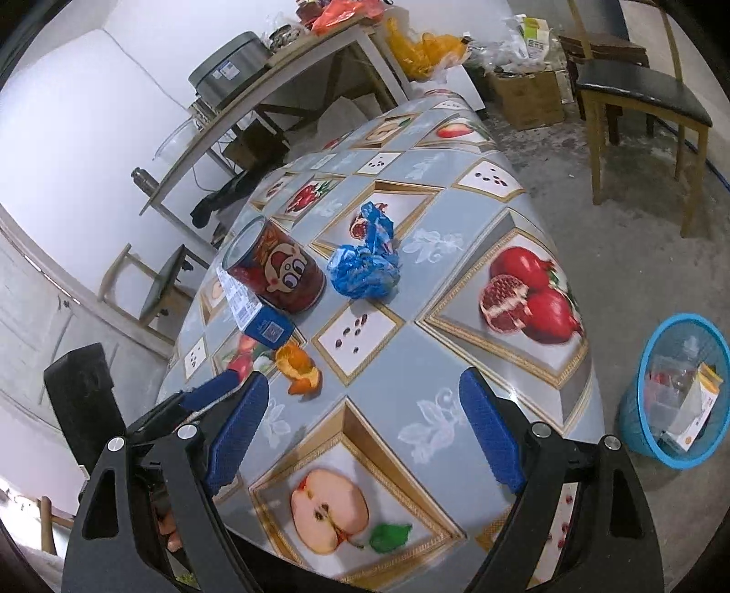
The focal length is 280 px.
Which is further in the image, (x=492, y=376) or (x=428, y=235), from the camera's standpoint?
(x=428, y=235)

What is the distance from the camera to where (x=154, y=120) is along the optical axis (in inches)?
54.55

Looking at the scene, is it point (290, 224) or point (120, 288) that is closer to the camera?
point (290, 224)

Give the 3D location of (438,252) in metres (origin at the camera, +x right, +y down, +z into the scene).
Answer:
(0.064, -0.042, 0.229)

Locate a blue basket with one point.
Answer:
(632,424)

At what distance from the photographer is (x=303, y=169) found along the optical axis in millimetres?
599

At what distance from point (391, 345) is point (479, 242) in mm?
107

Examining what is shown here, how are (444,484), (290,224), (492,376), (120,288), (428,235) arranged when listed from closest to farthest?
(444,484) < (492,376) < (428,235) < (290,224) < (120,288)

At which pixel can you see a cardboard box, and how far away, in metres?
(524, 96), 0.830 metres

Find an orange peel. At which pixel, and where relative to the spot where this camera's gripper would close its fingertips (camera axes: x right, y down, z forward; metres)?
(300, 364), offset (-0.052, 0.015, 0.098)

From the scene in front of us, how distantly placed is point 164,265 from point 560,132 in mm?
2187

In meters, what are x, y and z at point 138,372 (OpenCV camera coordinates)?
(-1.427, 0.447, 1.326)

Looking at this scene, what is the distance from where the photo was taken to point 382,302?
23.6 centimetres

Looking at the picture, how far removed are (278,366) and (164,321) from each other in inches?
54.10

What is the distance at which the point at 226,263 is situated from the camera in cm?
24.0

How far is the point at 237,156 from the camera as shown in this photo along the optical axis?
1.486 metres

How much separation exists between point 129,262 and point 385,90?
172.1cm

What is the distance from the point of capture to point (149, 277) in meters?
1.328

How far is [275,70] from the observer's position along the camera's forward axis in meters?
0.514

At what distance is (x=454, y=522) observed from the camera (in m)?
0.112
